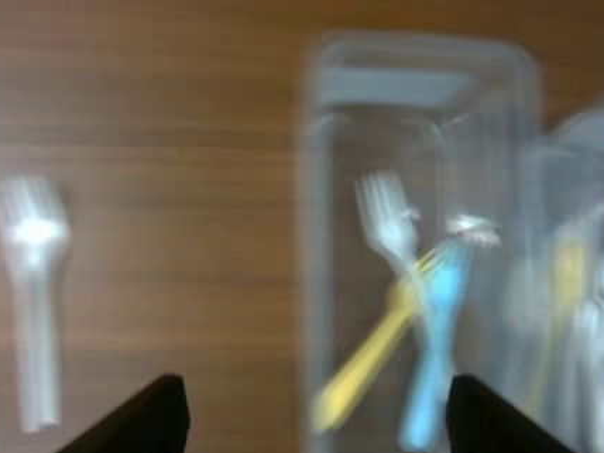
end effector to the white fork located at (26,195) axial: 21.1 cm
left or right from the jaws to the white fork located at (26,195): left
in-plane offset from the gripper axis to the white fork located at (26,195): left 19.7 cm; down 3.9 cm
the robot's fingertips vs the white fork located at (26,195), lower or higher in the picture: lower
